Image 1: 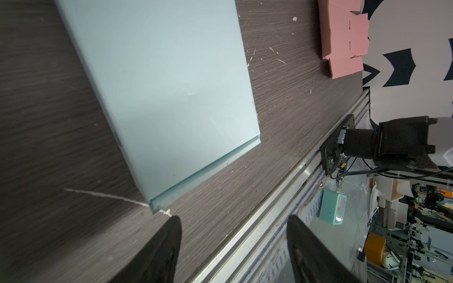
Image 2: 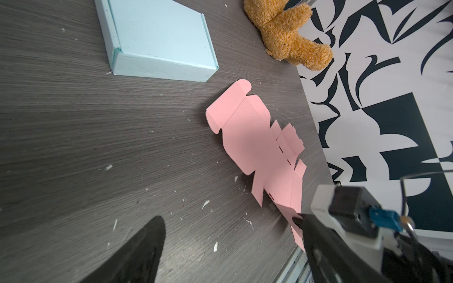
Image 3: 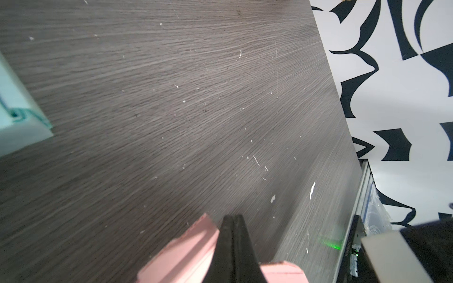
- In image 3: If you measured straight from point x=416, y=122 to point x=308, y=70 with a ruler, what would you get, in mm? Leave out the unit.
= 335
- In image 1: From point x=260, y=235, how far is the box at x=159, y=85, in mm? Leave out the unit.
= 223
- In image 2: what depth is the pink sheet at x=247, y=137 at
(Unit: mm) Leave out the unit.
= 339
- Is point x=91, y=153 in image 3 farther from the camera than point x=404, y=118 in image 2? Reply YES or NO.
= NO
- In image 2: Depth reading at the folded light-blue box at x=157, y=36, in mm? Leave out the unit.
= 211
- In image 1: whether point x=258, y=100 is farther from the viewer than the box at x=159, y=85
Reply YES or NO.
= YES
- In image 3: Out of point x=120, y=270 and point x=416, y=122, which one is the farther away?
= point x=416, y=122
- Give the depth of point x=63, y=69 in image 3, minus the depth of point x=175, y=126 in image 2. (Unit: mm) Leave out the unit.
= -139
